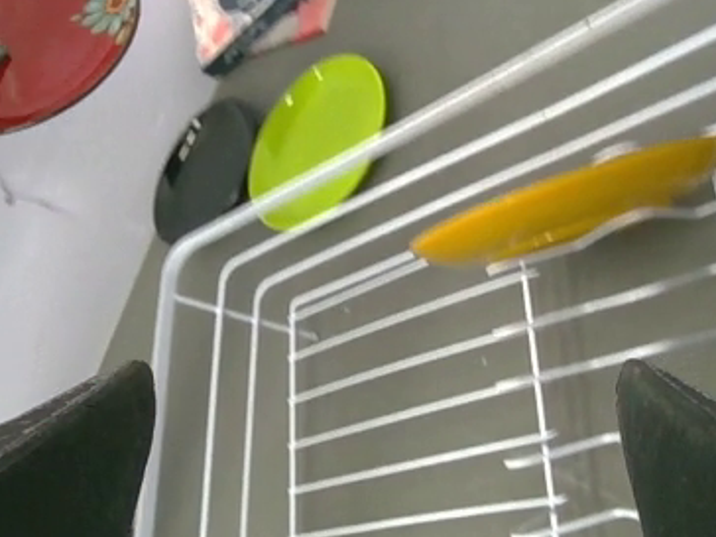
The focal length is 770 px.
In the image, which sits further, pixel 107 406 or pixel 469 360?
pixel 469 360

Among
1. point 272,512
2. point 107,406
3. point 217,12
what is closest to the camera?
point 107,406

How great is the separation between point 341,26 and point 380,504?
1.360ft

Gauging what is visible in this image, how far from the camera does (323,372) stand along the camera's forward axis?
1.771 feet

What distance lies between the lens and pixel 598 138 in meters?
0.444

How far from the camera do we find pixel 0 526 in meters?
0.093

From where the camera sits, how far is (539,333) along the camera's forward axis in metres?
0.428

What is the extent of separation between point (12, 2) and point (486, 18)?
0.317 m

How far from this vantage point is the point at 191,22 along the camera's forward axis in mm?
859

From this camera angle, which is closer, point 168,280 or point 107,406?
point 107,406

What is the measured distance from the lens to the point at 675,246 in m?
0.388

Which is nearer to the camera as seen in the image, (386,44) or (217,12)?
(386,44)

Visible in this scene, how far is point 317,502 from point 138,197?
47.8cm

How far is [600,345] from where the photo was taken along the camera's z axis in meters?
0.398

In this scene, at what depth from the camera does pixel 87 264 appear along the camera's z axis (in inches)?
33.13

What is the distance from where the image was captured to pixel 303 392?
1.798ft

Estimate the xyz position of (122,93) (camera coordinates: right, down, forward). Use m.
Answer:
(-0.247, -0.185, 0.830)

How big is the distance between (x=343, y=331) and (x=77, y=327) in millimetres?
424

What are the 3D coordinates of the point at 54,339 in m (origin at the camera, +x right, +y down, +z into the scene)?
(-0.321, 0.075, 0.835)

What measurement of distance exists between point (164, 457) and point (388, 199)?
0.287 metres

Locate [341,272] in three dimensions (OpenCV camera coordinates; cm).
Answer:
(-1.1, 0.3, 56.2)

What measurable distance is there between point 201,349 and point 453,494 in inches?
11.71

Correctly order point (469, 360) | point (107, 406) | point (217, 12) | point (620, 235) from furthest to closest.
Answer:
point (217, 12) → point (469, 360) → point (620, 235) → point (107, 406)
